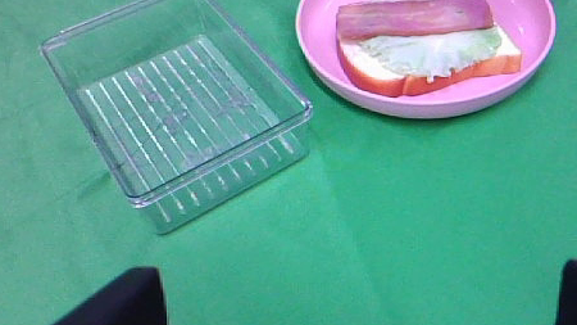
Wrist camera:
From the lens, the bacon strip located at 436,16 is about 51.3 centimetres away.
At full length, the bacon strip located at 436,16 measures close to 12.6 centimetres.
